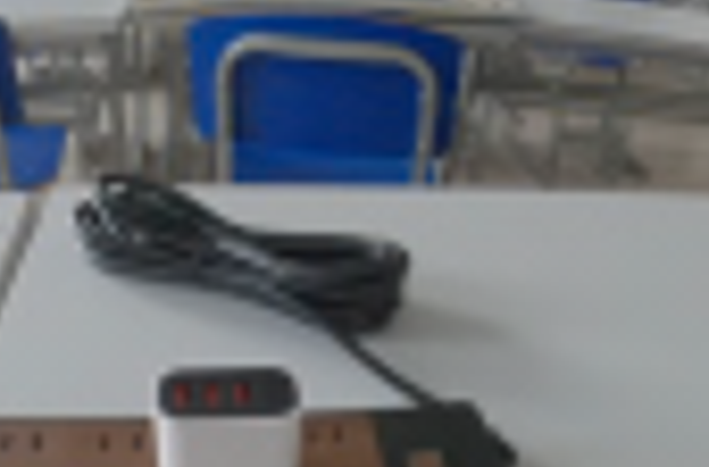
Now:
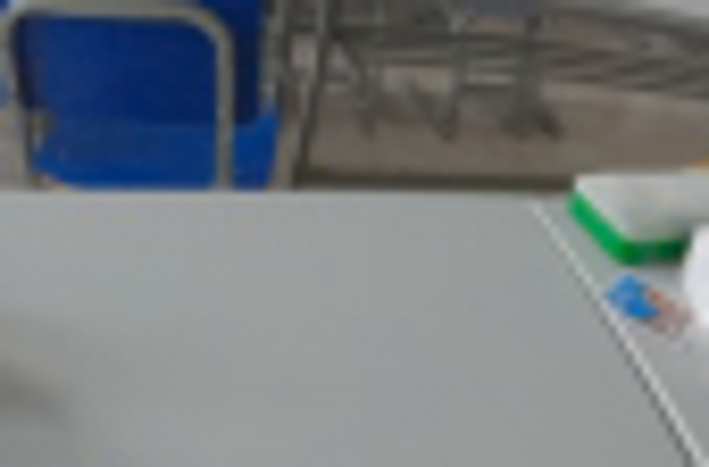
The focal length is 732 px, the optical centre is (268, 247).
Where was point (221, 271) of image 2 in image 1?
[558, 244]
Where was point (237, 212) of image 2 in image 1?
[544, 205]
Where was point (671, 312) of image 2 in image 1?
out of view
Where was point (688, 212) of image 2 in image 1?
out of view
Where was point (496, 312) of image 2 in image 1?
out of view
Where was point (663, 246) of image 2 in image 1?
out of view
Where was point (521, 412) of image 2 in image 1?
out of view
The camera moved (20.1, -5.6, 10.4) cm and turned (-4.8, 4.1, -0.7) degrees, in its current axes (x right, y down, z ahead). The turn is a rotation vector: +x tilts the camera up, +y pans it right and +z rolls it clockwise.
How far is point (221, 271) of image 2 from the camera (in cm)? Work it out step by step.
In image 1: (558, 244)
Lens distortion: too large to triangulate
Depth ≈ 41.1 cm
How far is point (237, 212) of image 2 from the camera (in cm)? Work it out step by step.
In image 1: (544, 205)
Lens distortion: too large to triangulate
Depth ≈ 46.3 cm
